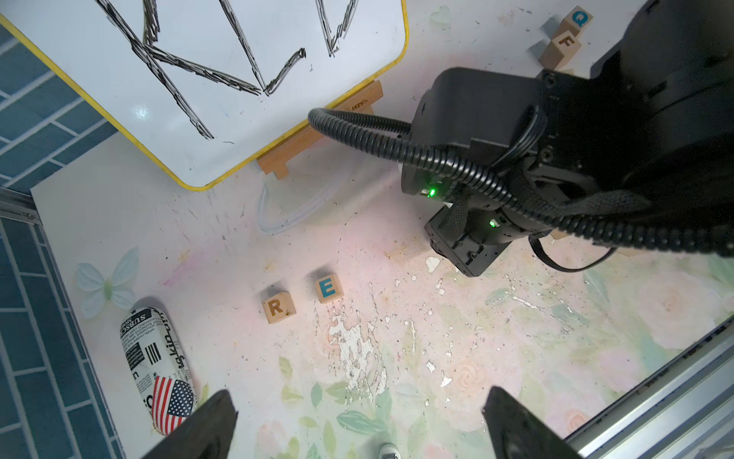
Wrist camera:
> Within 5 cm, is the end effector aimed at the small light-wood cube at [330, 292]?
no
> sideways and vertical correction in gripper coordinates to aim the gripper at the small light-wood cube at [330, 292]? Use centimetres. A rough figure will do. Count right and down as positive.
[-4, 11]
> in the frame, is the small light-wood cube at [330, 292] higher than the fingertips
yes
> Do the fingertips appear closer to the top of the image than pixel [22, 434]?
yes
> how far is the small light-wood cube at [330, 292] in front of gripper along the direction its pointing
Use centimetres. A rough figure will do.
21
